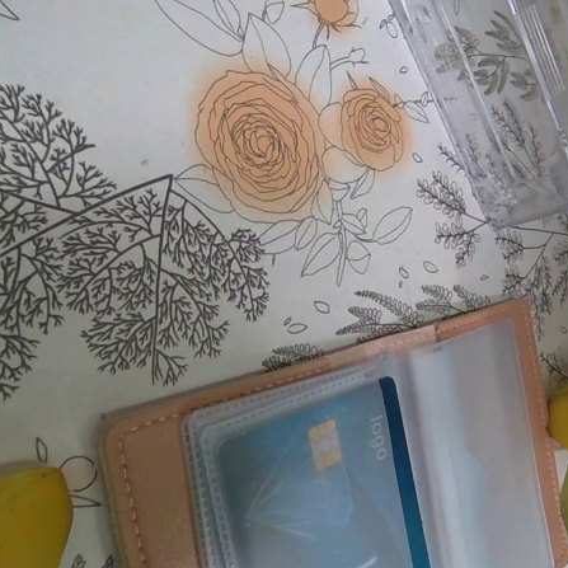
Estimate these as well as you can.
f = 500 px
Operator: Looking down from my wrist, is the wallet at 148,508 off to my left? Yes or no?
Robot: Yes
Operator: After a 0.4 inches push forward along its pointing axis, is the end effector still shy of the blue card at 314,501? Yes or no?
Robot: Yes
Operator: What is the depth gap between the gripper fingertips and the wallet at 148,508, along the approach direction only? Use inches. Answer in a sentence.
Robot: The remaining forward travel before the fingers are even with the wallet at 148,508 is 0.2 inches.
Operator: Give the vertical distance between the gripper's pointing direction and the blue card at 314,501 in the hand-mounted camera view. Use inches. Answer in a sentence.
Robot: In the end effector frame, the vertical misalignment between the approach axis and the blue card at 314,501 is 1.1 inches down.
